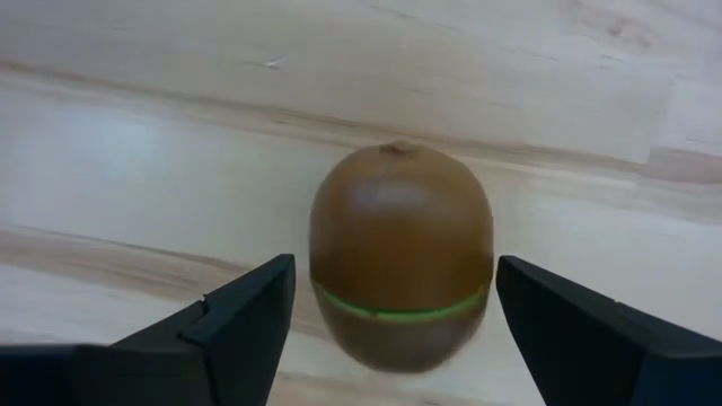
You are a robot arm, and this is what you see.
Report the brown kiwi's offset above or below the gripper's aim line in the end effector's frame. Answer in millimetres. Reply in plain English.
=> 8 mm up in the tool frame.
